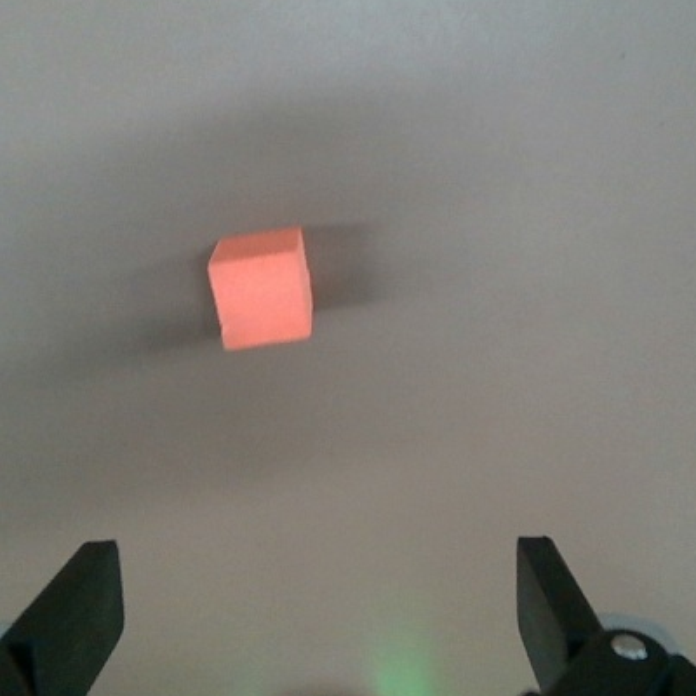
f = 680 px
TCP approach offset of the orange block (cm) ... 28.1
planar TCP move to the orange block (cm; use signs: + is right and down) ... (-5.5, -4.9)
